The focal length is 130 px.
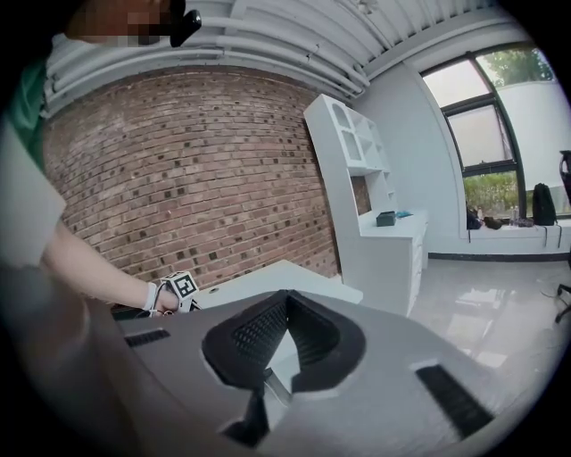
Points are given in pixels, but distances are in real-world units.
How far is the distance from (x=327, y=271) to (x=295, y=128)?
1.306m

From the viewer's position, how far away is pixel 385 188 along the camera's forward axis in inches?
49.16

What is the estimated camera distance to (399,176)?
1.384 metres

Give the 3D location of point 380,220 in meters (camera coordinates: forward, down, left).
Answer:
(0.983, -0.042, -0.768)

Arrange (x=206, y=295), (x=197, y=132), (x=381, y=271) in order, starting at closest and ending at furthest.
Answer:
(x=206, y=295)
(x=197, y=132)
(x=381, y=271)

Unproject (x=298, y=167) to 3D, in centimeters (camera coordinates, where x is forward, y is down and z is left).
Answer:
(102.6, -47.1, -8.6)

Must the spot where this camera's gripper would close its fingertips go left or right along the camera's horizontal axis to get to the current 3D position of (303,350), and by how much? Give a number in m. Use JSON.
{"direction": "right", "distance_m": 0.019}

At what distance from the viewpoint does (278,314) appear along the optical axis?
0.090 meters

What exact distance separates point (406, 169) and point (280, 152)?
1.590 meters

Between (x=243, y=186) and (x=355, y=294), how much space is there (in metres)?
0.819

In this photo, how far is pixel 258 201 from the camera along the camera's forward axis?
0.863 meters

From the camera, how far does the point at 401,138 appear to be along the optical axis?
1214 millimetres

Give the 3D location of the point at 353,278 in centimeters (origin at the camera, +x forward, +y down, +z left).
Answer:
(104.6, 44.9, -56.8)

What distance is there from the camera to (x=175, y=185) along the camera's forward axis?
2.025 feet

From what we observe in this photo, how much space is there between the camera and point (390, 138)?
4.323 ft

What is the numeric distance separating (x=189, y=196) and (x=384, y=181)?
174.5 cm

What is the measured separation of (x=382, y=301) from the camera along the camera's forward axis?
836 millimetres

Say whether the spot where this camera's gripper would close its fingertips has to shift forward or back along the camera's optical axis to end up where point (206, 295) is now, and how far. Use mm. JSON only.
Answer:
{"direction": "forward", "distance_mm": 487}

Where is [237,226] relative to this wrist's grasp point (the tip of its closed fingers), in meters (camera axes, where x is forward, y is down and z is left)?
(0.688, -0.051, 0.299)

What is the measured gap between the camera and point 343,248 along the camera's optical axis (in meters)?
1.079

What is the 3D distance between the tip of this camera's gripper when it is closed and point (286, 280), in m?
0.536

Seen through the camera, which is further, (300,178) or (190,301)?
(300,178)

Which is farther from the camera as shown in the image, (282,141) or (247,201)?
(282,141)

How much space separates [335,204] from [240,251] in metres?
0.783

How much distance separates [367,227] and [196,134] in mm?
1465

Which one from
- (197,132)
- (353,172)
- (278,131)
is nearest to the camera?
(197,132)

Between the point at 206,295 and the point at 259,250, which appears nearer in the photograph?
the point at 206,295
